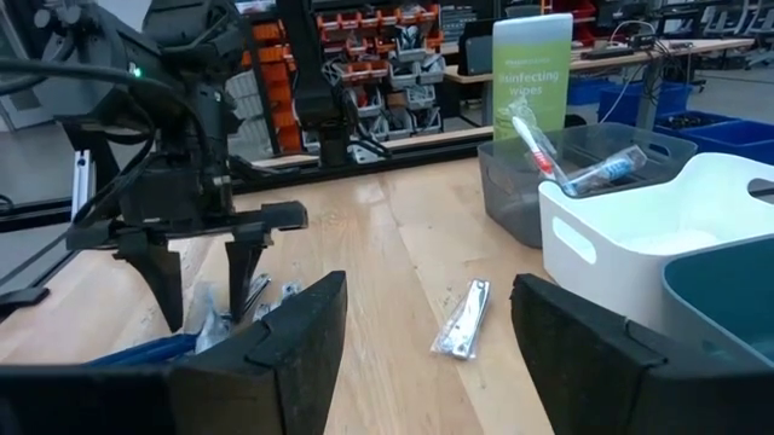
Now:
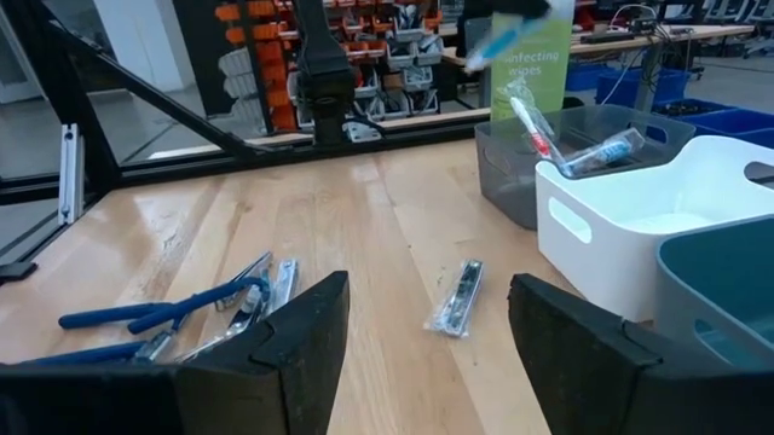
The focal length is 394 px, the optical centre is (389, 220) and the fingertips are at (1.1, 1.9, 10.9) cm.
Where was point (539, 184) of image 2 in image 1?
[543, 204]
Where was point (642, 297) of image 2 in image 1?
[649, 319]
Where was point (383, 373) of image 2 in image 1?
[391, 397]
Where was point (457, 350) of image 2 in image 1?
[465, 373]
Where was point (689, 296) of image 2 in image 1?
[695, 318]
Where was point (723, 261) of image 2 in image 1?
[729, 281]
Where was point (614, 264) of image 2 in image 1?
[620, 284]
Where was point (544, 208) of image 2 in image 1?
[548, 227]
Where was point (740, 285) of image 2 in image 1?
[747, 305]
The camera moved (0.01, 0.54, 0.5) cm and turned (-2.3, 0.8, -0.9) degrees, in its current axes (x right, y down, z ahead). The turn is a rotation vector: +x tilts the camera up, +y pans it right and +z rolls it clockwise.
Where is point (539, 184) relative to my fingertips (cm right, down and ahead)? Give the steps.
In image 1: (543, 204)
Lens distortion: small
Corrected for the turn = (543, 204) rotated by (2.3, -0.8, 0.9) degrees = (537, 191)
Shift in y = 191 - 184 = 7 px, too small to triangulate
Depth by eye ≈ 33.6 cm
Right of the camera = (x - centre x) × depth / focal length = (539 - 389) × 33.6 / 394 = 12.8 cm
Down from the camera = (y - centre y) × depth / focal length = (184 - 220) × 33.6 / 394 = -3.1 cm
From the fingertips = (right, down, depth) - fingertips = (12.8, -3.1, 33.6) - (1.1, 1.9, 10.9) = (11.7, -5.0, 22.7) cm
Would the fingertips close on that exact spot? no
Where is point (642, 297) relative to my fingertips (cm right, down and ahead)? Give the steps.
In image 1: (649, 319)
Lens distortion: small
Corrected for the turn = (649, 319) rotated by (2.3, -0.8, 0.9) degrees = (637, 305)
Shift in y = 305 - 297 = 8 px, too small to triangulate
Depth by eye ≈ 26.7 cm
Right of the camera ≈ 17.4 cm
Down from the camera ≈ 5.3 cm
From the fingertips = (right, down, depth) - fingertips = (17.4, 5.3, 26.7) - (1.1, 1.9, 10.9) = (16.3, 3.4, 15.8) cm
Would the fingertips close on that exact spot? no
